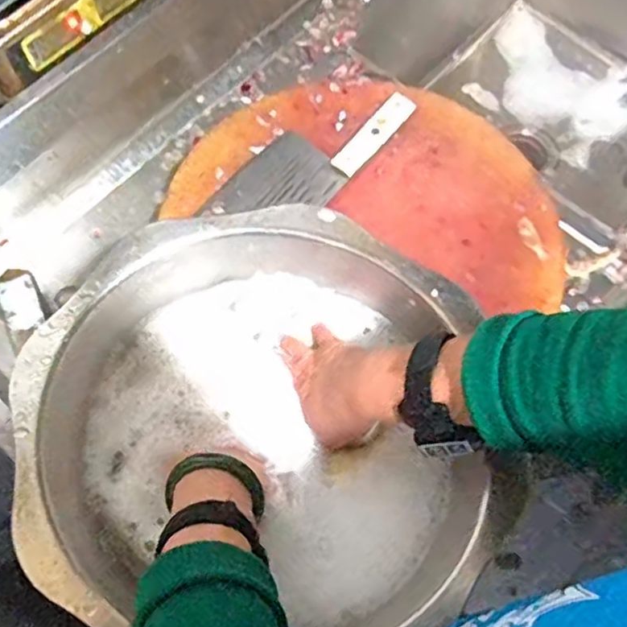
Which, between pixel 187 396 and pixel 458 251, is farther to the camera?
pixel 458 251

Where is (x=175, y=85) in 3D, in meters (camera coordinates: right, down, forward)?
(-0.170, -0.266, 0.791)

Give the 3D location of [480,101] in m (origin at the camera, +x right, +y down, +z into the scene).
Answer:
(0.270, -0.345, 1.166)

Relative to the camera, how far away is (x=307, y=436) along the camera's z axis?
0.55 metres

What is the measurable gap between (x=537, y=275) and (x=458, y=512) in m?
0.27

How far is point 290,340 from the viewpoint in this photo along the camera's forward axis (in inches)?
23.36

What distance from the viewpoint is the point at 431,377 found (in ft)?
1.43

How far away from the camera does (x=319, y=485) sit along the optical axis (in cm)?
52.3

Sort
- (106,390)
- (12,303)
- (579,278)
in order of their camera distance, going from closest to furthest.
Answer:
(106,390) < (12,303) < (579,278)

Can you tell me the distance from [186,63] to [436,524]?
0.62 metres

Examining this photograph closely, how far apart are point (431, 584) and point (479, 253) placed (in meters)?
0.34

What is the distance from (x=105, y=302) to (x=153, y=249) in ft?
0.21

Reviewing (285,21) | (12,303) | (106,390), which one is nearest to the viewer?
(106,390)

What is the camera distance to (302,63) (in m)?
0.84

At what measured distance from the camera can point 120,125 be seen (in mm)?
747

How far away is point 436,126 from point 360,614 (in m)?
0.53

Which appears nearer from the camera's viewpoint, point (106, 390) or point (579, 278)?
point (106, 390)

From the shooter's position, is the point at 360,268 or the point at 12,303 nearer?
the point at 360,268

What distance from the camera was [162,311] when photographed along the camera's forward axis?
0.58m

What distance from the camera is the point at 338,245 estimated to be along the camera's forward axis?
563 mm

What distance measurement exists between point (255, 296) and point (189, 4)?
0.39 metres

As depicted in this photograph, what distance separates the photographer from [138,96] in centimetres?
75.7

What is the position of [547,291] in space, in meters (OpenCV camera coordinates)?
(0.226, -0.015, 0.668)
